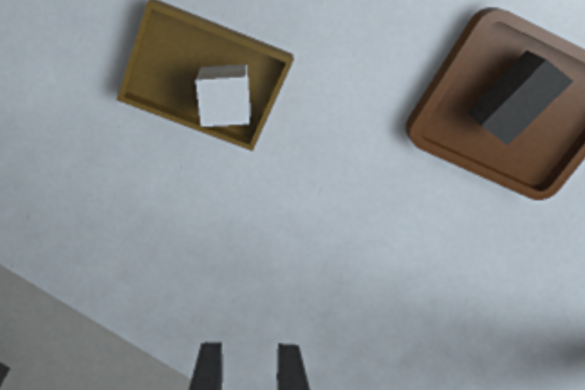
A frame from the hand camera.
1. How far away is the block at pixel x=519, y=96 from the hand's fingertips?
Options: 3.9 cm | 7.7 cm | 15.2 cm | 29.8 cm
29.8 cm
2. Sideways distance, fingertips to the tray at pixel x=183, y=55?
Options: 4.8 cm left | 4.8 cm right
4.8 cm left
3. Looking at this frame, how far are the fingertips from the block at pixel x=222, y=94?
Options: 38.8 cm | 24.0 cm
24.0 cm
